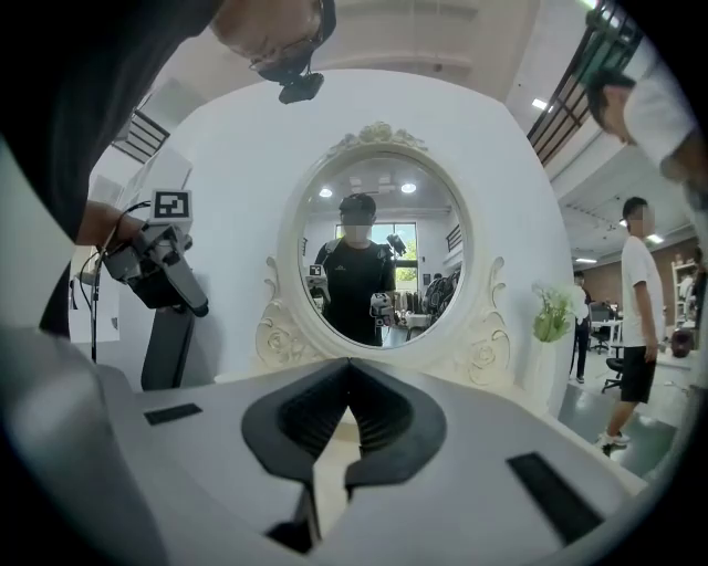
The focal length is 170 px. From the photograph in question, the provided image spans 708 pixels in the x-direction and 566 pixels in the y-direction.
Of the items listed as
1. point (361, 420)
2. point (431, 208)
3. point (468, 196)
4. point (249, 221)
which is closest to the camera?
point (361, 420)

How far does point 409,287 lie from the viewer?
1.365 feet

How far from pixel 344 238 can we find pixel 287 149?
440 millimetres

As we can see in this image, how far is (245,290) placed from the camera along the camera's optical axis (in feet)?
1.560

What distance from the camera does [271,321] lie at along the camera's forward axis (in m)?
0.426

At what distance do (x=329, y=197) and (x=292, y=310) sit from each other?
0.345 meters

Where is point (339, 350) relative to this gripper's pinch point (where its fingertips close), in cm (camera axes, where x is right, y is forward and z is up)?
(-2.7, 25.9, -11.1)

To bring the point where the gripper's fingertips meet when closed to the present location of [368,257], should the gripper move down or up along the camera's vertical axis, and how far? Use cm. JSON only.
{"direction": "up", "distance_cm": 11.4}

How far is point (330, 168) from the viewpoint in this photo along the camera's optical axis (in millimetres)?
464

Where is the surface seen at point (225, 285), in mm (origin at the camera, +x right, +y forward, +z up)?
(-448, 500, -21)

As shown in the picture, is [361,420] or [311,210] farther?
[311,210]

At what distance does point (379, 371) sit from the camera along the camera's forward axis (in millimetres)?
85

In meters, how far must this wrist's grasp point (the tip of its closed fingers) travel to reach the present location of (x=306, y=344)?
0.331

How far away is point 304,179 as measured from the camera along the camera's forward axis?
456 mm

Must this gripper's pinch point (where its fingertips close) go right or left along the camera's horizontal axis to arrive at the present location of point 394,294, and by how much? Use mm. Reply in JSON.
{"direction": "right", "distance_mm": 111}

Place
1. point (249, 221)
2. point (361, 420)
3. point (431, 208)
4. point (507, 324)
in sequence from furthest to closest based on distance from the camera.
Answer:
point (249, 221) > point (431, 208) > point (507, 324) > point (361, 420)

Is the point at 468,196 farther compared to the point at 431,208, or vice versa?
the point at 431,208

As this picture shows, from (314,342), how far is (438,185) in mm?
549

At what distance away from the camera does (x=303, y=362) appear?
396 millimetres

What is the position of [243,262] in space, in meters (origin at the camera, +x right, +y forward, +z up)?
(-0.358, 0.489, 0.056)

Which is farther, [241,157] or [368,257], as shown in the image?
[241,157]

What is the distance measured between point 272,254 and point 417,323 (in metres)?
0.433

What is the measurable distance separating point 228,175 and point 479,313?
1040 mm

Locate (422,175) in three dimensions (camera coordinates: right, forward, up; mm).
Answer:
(206, 437, 316)

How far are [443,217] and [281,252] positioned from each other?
1.501ft

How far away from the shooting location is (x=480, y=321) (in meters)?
0.324

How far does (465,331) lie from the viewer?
32.9 cm
